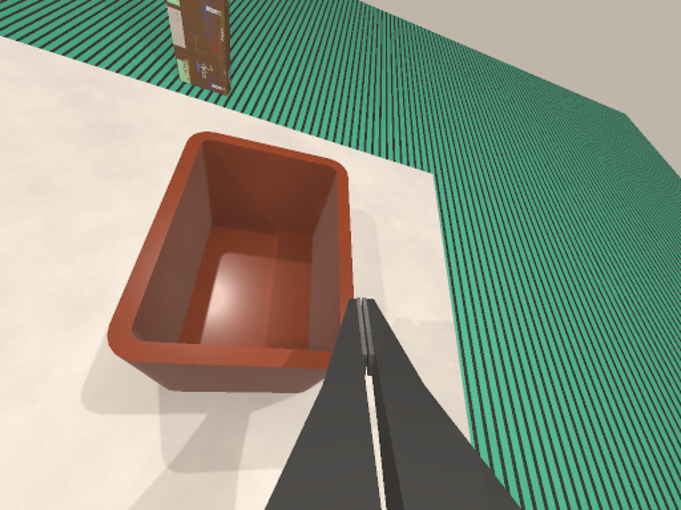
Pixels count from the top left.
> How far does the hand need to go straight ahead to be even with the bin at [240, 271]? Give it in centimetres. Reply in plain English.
Along where the gripper points, the separation between its tips and the bin at [240, 271] is 9.6 centimetres.
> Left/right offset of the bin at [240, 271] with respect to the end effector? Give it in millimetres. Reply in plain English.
Measured left/right from the fingertips, the bin at [240, 271] sits 84 millimetres left.
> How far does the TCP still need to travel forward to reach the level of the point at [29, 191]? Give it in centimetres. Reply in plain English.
The axial distance from the jaws to the point at [29, 191] is 11.7 centimetres.
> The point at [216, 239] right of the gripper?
nope
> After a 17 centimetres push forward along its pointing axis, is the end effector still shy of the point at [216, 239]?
nope
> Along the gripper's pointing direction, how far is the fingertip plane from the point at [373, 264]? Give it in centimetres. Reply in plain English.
The gripper's remaining advance to be level with the point at [373, 264] is 13.4 centimetres.
